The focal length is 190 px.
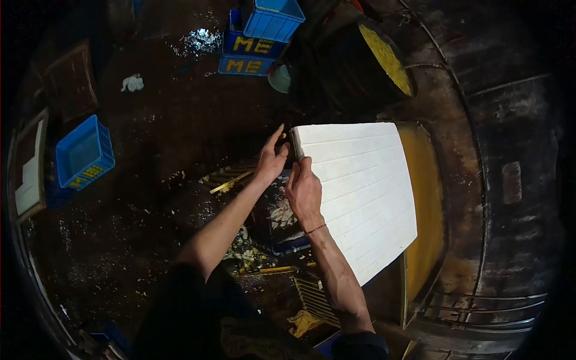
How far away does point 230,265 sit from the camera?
118.1 cm

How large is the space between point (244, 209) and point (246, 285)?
1.135 m

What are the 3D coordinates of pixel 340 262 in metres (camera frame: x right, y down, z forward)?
(0.104, 0.157, 0.327)

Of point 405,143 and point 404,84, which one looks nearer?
point 404,84

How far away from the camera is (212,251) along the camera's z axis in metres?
0.287

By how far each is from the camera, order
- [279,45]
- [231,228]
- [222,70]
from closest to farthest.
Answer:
1. [231,228]
2. [279,45]
3. [222,70]

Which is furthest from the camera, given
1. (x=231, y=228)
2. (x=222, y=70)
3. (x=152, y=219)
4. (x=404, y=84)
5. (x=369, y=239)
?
(x=222, y=70)

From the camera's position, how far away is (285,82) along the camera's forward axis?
1540mm

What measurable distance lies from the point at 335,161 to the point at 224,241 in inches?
13.17

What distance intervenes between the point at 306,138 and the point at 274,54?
1288 mm

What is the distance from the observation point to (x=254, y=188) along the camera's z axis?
15.12 inches

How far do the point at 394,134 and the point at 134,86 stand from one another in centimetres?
177.4

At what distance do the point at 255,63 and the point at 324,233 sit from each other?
4.984ft

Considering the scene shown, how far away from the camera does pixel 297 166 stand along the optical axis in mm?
401

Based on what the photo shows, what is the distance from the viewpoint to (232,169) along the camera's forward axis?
128.4 centimetres

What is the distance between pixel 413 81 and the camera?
860 mm

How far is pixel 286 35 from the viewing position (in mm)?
1000

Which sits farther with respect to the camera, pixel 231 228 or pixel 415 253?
pixel 415 253

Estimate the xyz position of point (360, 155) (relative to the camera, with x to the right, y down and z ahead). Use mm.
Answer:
(223, -80, 528)

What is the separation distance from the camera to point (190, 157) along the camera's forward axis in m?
1.214

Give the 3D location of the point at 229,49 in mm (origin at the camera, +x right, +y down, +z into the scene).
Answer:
(-441, -1010, 1095)

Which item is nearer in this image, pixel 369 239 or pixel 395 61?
pixel 369 239

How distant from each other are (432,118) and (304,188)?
5.026 ft
